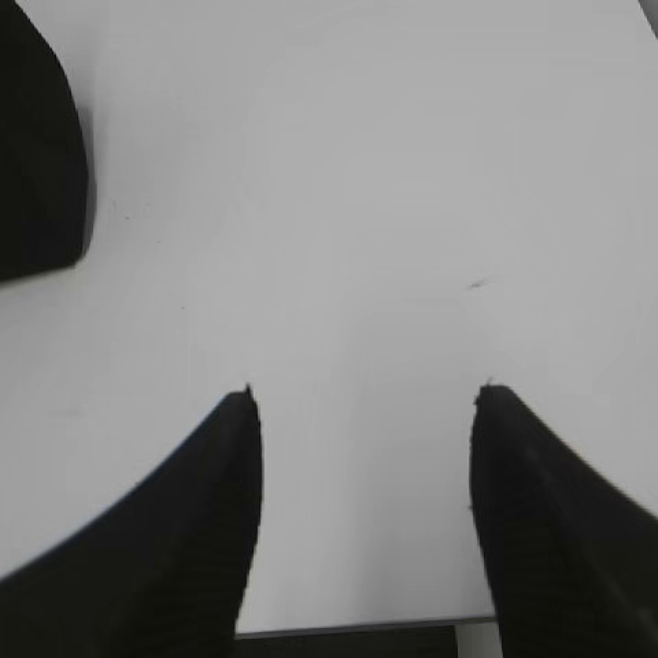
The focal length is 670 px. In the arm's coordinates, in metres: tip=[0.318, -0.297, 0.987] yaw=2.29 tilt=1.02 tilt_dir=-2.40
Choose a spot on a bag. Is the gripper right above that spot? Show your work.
Bag: pixel (4, 150)
Going straight down, the gripper lands at: (382, 627)
Error right in the image ≈ -0.180 m
Error up in the image ≈ 0.206 m
Image right, in the arm's axes = (cos(yaw), sin(yaw)) = (cos(2.29), sin(2.29)) = (-0.659, 0.752)
Image up, in the arm's axes = (-sin(yaw), cos(yaw)) = (-0.752, -0.659)
Move = error right × image right + error up × image up = -0.180 × (-0.659, 0.752) + 0.206 × (-0.752, -0.659) = (-0.036, -0.271) m
Goal = tip + move = (0.318, -0.297) + (-0.036, -0.271) = (0.282, -0.568) m
Length of the move = √((-0.036)² + (-0.271)²) = 0.273 m
Lined up (within 0.02 m)? 0.273 ≥ 0.02, so no
